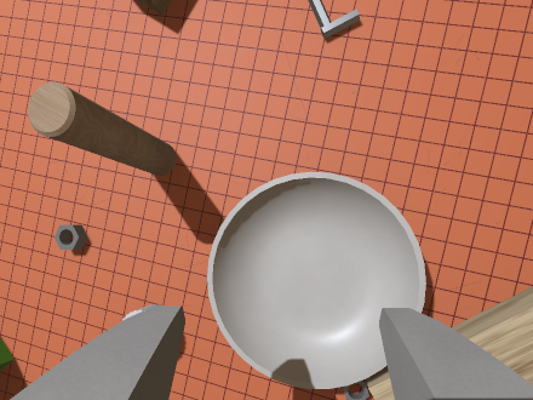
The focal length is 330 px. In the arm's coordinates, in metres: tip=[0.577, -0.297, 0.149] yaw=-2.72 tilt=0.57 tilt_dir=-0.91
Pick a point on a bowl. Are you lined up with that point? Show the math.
Bowl: at (313, 278)
Spot straight below the gripper: (303, 281)
Error right in the image: about 0.005 m
Error up in the image: about 0.002 m
Image right, in the arm's axes = (cos(yaw), sin(yaw)) = (cos(-2.72), sin(-2.72)) = (-0.912, -0.409)
Image up, in the arm's axes = (-sin(yaw), cos(yaw)) = (0.409, -0.912)
Move = error right * image right + error up * image up = 0.005 * (-0.912, -0.409) + 0.002 * (0.409, -0.912) = (-0.004, -0.004) m
New position = tip + move = (0.577, -0.297) + (-0.004, -0.004) = (0.573, -0.301) m
Length of the move = sqrt((-0.004)^2 + (-0.004)^2) = 0.006 m
Lined up (within 0.02 m)? 0.006 < 0.02, so yes
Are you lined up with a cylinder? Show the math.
Cylinder: at (97, 130)
Spot straight below the gripper: (303, 281)
Error right in the image: about -0.081 m
Error up in the image: about 0.070 m
Image right, in the arm's axes = (cos(yaw), sin(yaw)) = (cos(-2.72), sin(-2.72)) = (-0.912, -0.409)
Image up, in the arm's axes = (-sin(yaw), cos(yaw)) = (0.409, -0.912)
Move = error right * image right + error up * image up = -0.081 * (-0.912, -0.409) + 0.070 * (0.409, -0.912) = (0.103, -0.031) m
New position = tip + move = (0.577, -0.297) + (0.103, -0.031) = (0.680, -0.328) m
Length of the move = sqrt(0.103^2 + (-0.031)^2) = 0.108 m
Lined up (within 0.02 m)? 0.108 >= 0.02, so no
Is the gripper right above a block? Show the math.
Block: at (532, 342)
Spot straight below the gripper: (303, 281)
Error right in the image: about 0.109 m
Error up in the image: about -0.024 m
Image right, in the arm's axes = (cos(yaw), sin(yaw)) = (cos(-2.72), sin(-2.72)) = (-0.912, -0.409)
Image up, in the arm's axes = (-sin(yaw), cos(yaw)) = (0.409, -0.912)
Move = error right * image right + error up * image up = 0.109 * (-0.912, -0.409) + (-0.024) * (0.409, -0.912) = (-0.109, -0.023) m
New position = tip + move = (0.577, -0.297) + (-0.109, -0.023) = (0.468, -0.320) m
Length of the move = sqrt((-0.109)^2 + (-0.023)^2) = 0.111 m
Lined up (within 0.02 m)? 0.111 >= 0.02, so no
